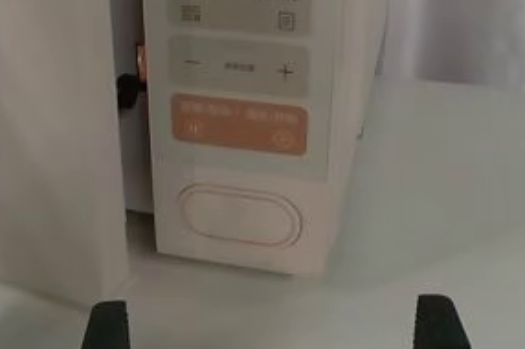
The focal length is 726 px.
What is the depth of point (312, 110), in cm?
29.4
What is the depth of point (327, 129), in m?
0.30
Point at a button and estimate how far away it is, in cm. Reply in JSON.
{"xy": [239, 215], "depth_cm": 32.3}
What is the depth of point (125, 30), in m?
0.30
